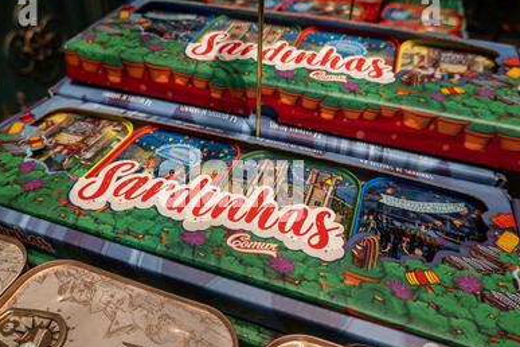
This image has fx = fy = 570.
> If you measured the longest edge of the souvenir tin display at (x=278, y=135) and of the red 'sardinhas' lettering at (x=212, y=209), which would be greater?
the souvenir tin display
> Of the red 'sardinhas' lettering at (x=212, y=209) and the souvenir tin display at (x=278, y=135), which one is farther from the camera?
the souvenir tin display
